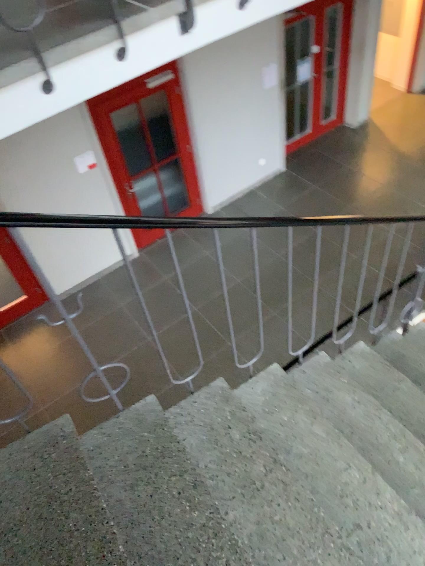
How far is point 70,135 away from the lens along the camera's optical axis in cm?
487

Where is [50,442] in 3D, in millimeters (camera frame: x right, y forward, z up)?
(-513, 1498, -528)

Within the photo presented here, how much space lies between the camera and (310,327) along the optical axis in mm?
2072

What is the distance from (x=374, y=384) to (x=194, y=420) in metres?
1.01

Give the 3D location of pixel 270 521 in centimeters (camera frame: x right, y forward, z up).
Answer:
(20, 156, -82)

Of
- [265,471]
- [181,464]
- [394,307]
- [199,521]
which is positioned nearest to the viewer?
[199,521]

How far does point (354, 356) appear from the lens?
2.49m

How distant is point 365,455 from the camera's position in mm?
1980

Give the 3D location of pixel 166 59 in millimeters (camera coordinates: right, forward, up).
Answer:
(-173, 1787, 830)

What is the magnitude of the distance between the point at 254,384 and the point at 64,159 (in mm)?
3806

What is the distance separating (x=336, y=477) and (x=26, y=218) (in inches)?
57.0

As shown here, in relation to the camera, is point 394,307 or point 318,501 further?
point 394,307

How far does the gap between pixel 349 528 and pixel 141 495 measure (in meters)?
0.74

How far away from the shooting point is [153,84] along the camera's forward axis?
185 centimetres

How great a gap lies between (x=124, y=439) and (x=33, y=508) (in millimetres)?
366

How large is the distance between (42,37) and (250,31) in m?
0.83

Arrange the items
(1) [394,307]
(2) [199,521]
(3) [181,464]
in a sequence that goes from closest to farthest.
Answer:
(2) [199,521] → (3) [181,464] → (1) [394,307]

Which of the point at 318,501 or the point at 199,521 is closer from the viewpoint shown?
the point at 199,521

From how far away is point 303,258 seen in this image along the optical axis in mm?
1800

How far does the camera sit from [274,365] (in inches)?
83.3

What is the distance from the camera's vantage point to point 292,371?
2.21 metres

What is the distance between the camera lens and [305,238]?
1.74 meters
